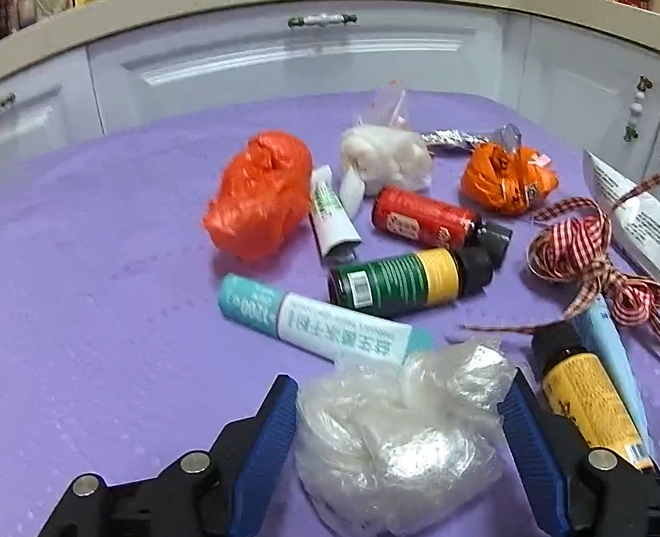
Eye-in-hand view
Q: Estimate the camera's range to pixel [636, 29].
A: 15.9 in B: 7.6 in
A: A
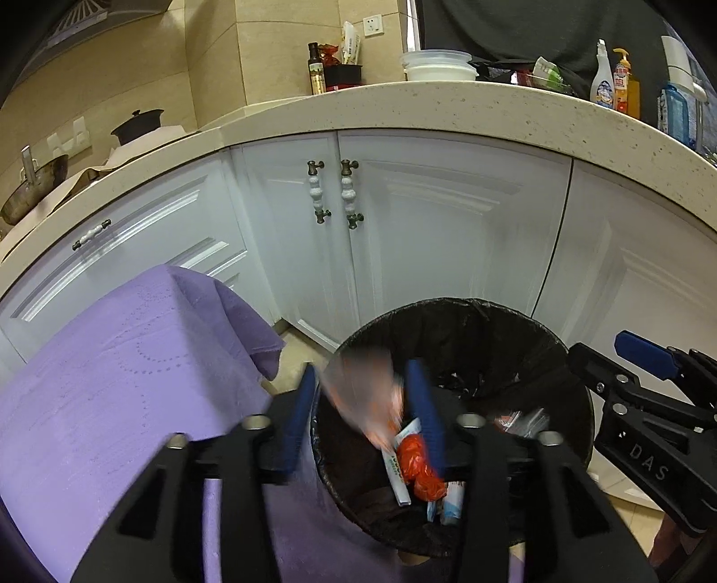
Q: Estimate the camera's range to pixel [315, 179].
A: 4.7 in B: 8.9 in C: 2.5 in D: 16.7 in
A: D
